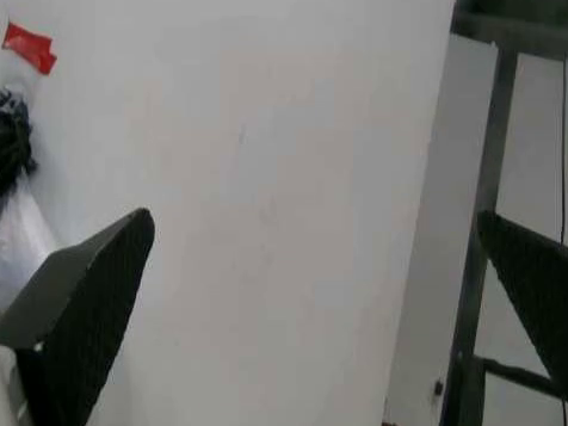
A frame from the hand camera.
Input: the depth at pixel x=269, y=180, in centimetres?
Output: 48.3
Input: Judging from the image, how far is pixel x=266, y=265 from pixel x=227, y=190, in centimetres?
Output: 8.4
Input: Distance from camera to pixel x=227, y=190: does it exceed 100 cm? Yes or no?
Output: No
Input: I want the one farther from the camera, pixel x=125, y=195 or pixel x=468, y=374.
Output: pixel x=468, y=374
Input: What is the distance between the camera and pixel x=127, y=276, in centimetres?
Output: 10.7
Input: What's the depth of pixel x=156, y=202 in this frame, in centimetres?
Output: 45.5
Input: Using depth, how far is pixel x=127, y=276 from pixel x=269, y=180, in centimetres?
Output: 37.9
Input: What's the 3D distance pixel x=156, y=202 to pixel x=125, y=195, in centimetres?
Output: 3.6
